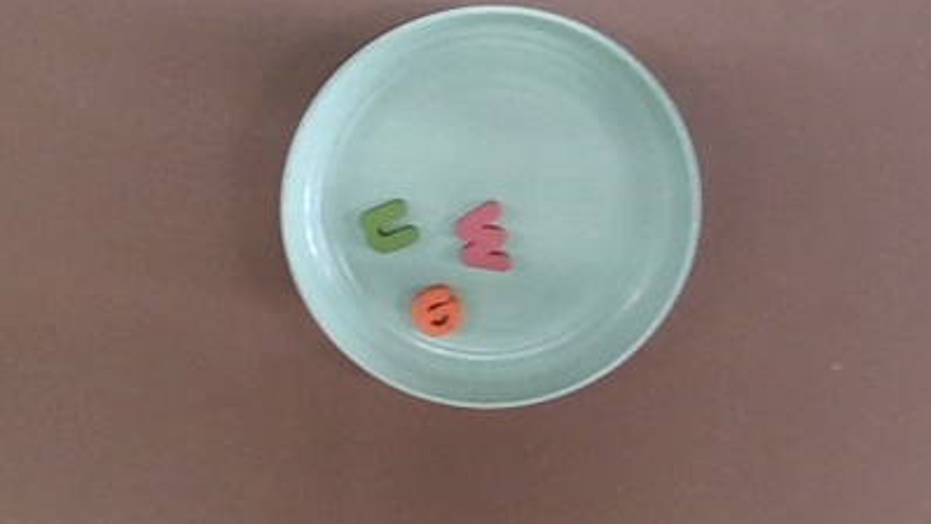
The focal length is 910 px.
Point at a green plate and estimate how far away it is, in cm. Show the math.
Location: (492, 157)
Edges: (281, 207), (700, 207)
Size in the image = 700 - 281 = 419 px
True size ≈ 19.9 cm
Depth = focal length × true size / size in the image = 910 × 19.9 / 419 = 43.2 cm
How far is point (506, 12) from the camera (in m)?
0.397
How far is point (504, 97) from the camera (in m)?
0.432
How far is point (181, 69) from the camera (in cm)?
43.4
